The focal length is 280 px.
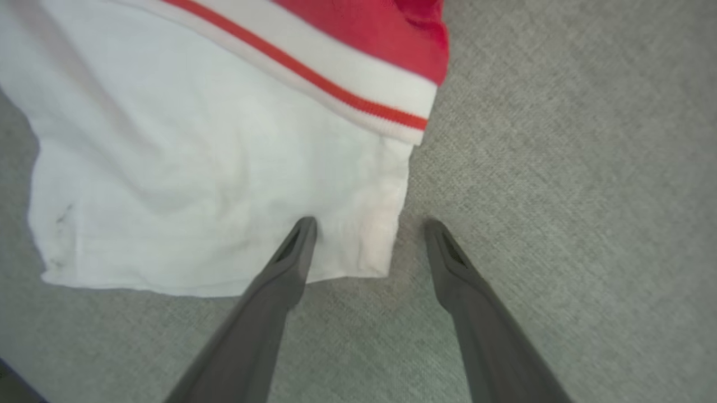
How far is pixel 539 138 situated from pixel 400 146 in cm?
4.8

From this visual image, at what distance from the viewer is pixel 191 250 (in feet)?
0.329

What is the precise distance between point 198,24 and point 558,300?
0.526ft

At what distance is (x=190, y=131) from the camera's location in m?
0.094

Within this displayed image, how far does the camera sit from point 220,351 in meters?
0.057

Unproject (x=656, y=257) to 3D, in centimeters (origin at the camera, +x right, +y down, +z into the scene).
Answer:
(11.3, 2.1, 9.8)

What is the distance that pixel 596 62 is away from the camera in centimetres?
9.1

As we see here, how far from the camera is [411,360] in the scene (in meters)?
0.103

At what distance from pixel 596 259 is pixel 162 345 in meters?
0.171

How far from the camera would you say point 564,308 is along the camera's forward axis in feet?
0.327

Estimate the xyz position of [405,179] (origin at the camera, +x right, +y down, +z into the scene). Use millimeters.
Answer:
(16, -8, 94)

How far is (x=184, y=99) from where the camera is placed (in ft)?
0.304

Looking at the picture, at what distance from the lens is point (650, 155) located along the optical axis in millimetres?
95

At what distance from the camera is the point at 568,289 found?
3.90 inches

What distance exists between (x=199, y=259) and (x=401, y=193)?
78 millimetres

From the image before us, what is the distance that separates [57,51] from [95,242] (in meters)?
0.069

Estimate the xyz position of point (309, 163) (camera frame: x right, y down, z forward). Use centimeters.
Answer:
(-1.7, -1.3, 9.5)

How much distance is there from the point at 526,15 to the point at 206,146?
0.386 ft
